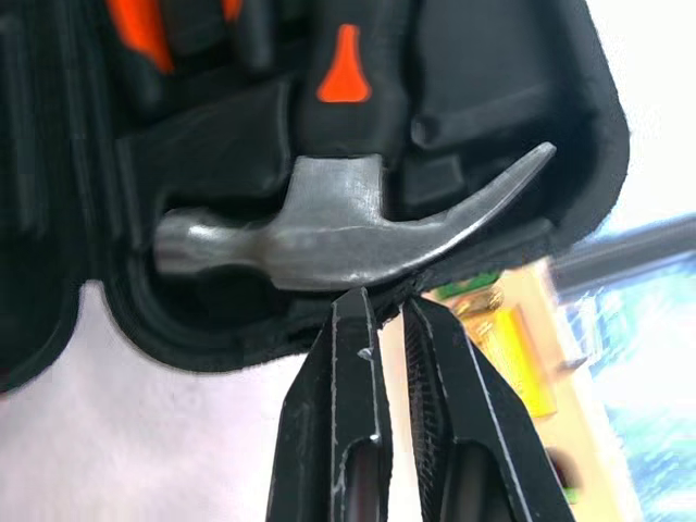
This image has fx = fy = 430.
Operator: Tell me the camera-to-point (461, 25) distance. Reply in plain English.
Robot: From where the picture was taken, point (461, 25) is about 11.8 centimetres away.
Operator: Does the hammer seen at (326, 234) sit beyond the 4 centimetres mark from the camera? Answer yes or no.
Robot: Yes.
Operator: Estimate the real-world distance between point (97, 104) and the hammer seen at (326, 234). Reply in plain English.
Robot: The distance from point (97, 104) to the hammer seen at (326, 234) is 8.0 centimetres.
